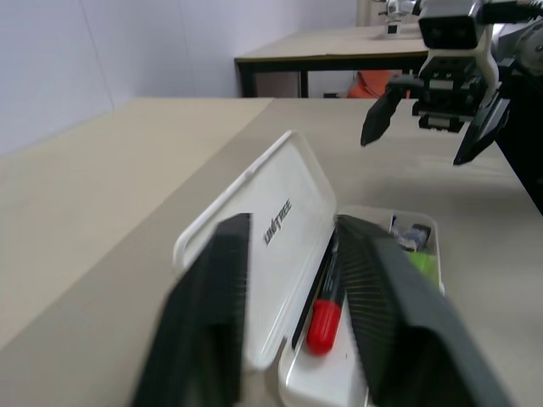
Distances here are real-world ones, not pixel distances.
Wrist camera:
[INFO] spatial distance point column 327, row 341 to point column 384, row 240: 136 mm
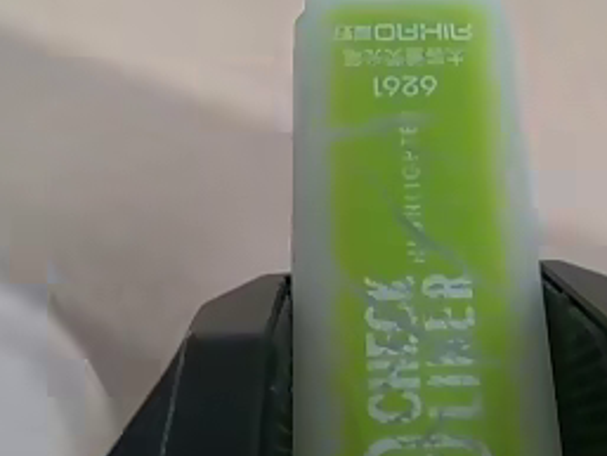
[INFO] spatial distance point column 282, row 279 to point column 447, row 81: 29 mm
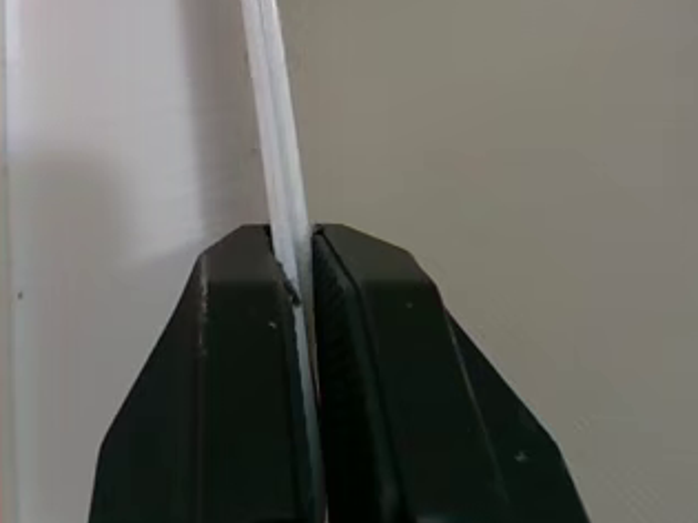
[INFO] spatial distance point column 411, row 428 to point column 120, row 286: 53 mm
